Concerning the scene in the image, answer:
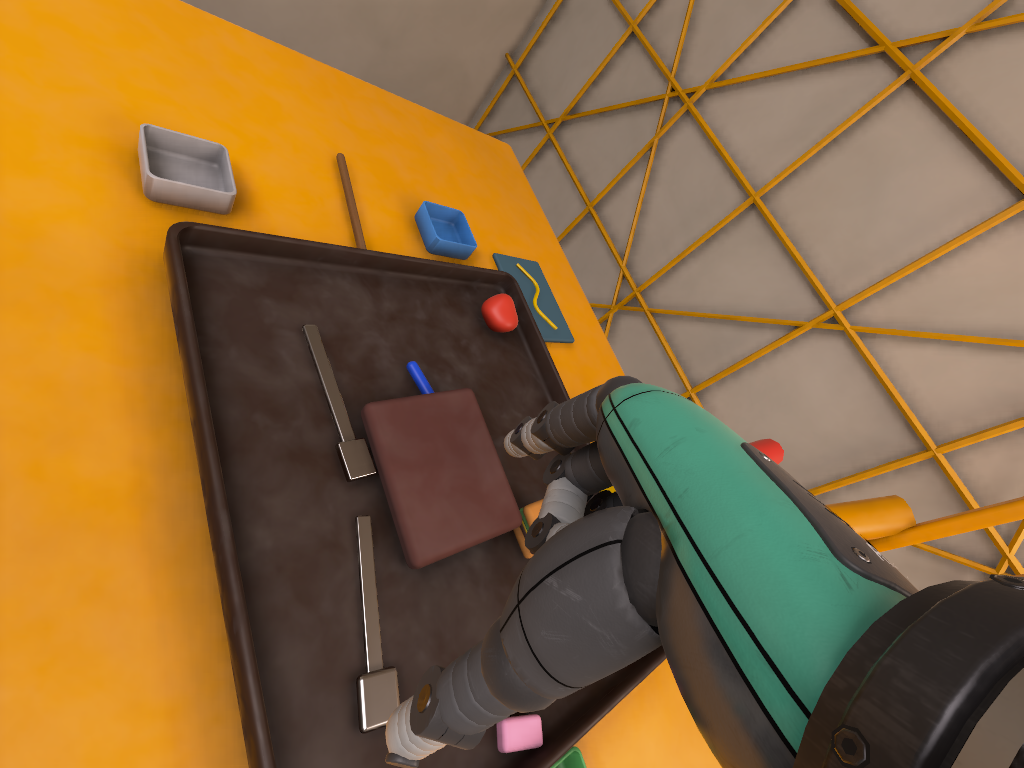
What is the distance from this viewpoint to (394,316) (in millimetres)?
520

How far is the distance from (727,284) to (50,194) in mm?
1500

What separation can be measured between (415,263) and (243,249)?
0.584 ft

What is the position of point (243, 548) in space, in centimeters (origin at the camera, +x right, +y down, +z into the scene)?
(-18.8, 11.5, 32.9)

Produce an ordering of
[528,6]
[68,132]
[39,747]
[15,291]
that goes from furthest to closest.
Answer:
[528,6] > [68,132] > [15,291] > [39,747]

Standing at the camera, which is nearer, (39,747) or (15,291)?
(39,747)

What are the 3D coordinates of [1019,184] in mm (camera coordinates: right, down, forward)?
(1061, -417, 982)

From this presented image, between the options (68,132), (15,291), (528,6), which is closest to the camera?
(15,291)

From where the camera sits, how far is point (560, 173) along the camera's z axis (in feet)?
6.290

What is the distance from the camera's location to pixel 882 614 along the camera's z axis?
67 mm

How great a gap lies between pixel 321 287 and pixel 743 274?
1315 millimetres

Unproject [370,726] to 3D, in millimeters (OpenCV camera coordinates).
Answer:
(-95, 230, 316)

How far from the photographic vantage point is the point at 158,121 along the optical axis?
0.476 meters

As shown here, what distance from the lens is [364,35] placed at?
5.941ft

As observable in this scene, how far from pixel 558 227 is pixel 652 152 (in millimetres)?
469

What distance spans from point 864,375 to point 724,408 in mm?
369

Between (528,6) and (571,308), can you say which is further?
(528,6)

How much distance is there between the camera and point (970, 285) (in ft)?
3.490

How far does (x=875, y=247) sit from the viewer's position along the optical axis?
1185 millimetres

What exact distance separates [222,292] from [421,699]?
39.8cm

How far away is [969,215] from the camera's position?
3.482ft

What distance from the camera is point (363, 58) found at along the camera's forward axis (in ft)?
6.179

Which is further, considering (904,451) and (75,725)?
(904,451)
